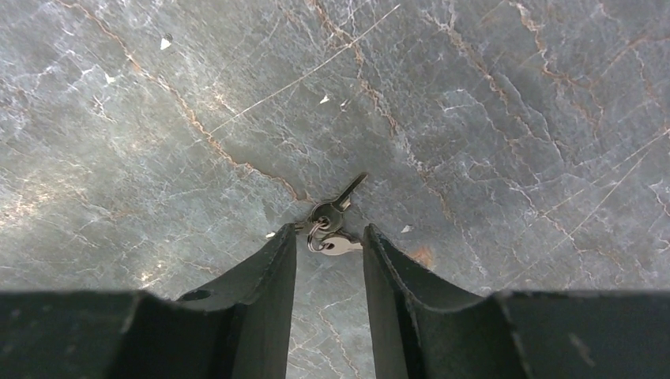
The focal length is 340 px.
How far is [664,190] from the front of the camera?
164 millimetres

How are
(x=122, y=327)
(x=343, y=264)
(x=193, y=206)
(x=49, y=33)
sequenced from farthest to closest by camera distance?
(x=343, y=264) → (x=193, y=206) → (x=49, y=33) → (x=122, y=327)

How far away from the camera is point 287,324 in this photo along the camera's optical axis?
0.111m

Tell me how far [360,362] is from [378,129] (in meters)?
0.150

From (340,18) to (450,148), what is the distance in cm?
6.8

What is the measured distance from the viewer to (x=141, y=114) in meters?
0.125

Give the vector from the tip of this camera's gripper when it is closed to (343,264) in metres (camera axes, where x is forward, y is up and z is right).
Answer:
(0.019, -0.020, 0.006)

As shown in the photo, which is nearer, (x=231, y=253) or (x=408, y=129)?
(x=408, y=129)

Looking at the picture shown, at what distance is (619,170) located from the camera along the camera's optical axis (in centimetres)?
15.5

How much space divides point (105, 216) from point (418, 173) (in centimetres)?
13.5

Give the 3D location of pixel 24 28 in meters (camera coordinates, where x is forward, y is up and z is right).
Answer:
(0.108, 0.052, -0.099)

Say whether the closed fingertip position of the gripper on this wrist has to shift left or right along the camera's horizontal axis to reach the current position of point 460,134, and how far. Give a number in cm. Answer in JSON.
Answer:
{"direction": "right", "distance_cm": 5.4}

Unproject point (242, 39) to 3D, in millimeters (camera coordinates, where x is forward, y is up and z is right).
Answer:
(115, 51, -31)

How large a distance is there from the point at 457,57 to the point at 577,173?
0.271 ft

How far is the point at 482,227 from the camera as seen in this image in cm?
16.5

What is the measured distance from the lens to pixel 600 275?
19.0cm

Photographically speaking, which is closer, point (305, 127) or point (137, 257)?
point (305, 127)

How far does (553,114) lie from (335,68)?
9.2 cm

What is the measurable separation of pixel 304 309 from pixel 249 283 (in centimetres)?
10.8

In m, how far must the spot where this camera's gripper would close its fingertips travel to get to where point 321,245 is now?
0.014

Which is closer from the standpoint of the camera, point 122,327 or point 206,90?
point 122,327

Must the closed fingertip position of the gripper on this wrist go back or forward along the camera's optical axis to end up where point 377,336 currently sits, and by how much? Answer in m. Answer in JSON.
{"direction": "back", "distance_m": 0.052}

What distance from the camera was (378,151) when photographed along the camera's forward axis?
0.460 feet

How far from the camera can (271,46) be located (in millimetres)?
117

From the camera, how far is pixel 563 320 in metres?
0.032

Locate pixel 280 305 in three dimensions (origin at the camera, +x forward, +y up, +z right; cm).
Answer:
(9.5, -3.2, -1.5)

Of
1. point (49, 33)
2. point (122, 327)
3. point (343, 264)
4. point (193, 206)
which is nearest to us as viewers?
point (122, 327)
